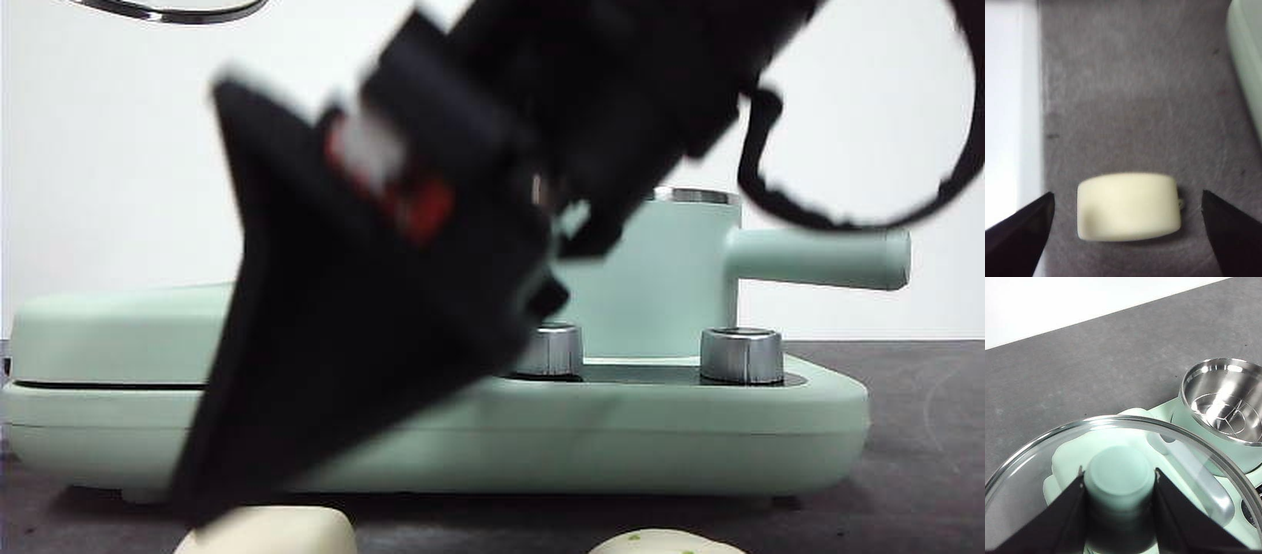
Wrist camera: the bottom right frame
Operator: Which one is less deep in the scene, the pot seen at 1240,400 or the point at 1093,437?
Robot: point at 1093,437
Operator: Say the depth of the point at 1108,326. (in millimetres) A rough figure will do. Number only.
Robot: 694
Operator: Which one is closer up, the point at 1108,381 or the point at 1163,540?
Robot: point at 1163,540
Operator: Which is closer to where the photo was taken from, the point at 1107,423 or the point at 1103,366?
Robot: point at 1107,423
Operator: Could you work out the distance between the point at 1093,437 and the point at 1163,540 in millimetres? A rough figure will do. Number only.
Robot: 106
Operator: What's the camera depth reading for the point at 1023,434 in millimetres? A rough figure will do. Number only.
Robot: 473
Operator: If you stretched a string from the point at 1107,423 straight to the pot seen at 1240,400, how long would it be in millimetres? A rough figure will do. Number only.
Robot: 313
